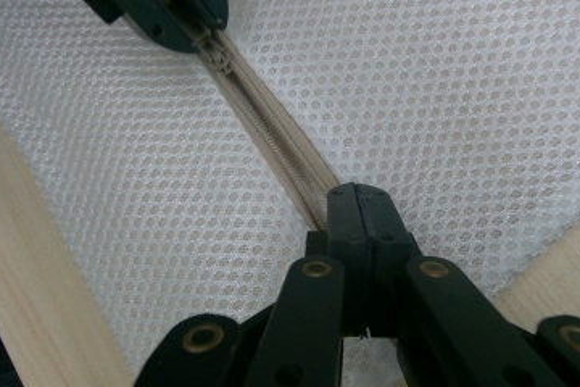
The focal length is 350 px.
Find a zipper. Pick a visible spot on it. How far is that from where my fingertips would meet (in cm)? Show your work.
Where the fingertips would meet: at (352, 213), depth ≈ 11.2 cm
Zipper: at (298, 165), depth ≈ 11.6 cm
Ahead = object depth - fingertip depth = 11.6 - 11.2 = 0.4 cm
Right of the fingertips ≈ -1.7 cm
Down from the fingertips ≈ -1.6 cm
Distance = √(ahead² + right² + down²) = √(0.4² + (-1.7)² + (-1.6)²) = 2.4 cm
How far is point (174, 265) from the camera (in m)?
0.116
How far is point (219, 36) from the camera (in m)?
0.125
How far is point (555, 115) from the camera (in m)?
0.109
